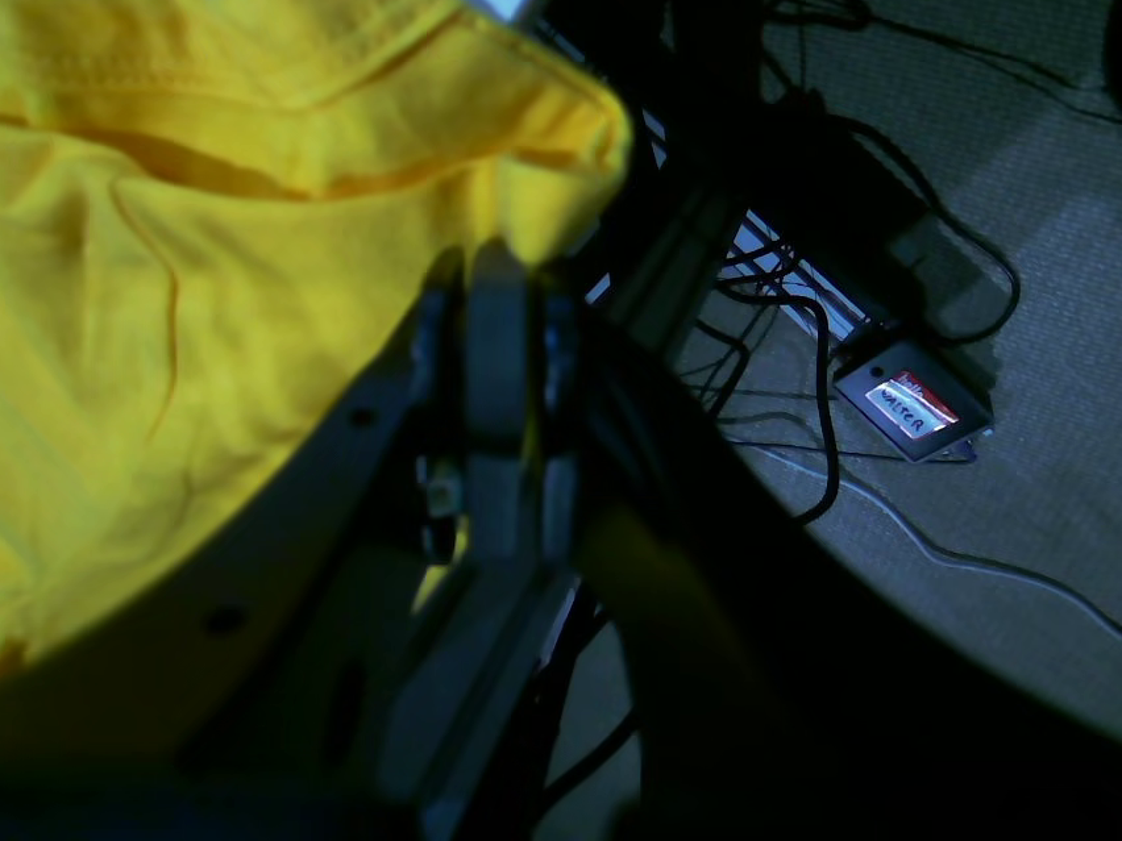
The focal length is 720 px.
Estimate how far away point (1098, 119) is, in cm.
54.3
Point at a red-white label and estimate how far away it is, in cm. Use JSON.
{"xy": [900, 398], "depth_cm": 66.0}
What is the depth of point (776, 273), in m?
0.664
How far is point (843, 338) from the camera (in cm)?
66.1
